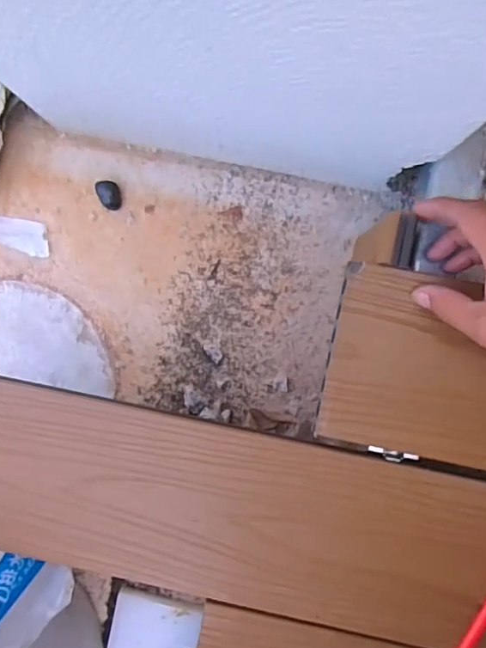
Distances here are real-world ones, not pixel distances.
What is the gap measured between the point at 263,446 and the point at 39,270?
0.312m

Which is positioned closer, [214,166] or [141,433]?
[141,433]

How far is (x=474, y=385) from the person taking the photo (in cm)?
41.2

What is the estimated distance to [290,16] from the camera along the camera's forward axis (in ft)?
0.834

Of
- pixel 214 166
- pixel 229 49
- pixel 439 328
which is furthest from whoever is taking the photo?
pixel 214 166

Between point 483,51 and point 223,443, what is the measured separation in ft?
0.981

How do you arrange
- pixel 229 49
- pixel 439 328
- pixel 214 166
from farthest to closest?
pixel 214 166 > pixel 439 328 > pixel 229 49

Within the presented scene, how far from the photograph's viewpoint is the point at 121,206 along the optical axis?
551mm

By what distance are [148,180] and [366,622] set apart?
1.492ft

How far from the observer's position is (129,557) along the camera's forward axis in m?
0.433

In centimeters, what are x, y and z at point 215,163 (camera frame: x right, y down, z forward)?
(-2.9, -16.4, 54.6)

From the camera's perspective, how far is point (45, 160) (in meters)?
0.555

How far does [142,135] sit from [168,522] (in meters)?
0.364

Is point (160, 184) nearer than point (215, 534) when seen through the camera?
No

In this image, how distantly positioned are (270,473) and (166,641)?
26.3cm

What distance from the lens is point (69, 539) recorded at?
43.8 cm

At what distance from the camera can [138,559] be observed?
432 mm

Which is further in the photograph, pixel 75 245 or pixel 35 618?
pixel 75 245

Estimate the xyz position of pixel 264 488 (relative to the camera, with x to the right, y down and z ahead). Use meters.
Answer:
(0.016, 0.129, 0.411)

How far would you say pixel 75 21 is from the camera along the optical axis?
0.305 meters

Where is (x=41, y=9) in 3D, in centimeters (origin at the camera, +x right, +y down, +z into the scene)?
(-11.3, -17.7, 29.8)

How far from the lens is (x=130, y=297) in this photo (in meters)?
0.556

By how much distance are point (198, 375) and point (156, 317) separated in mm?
76
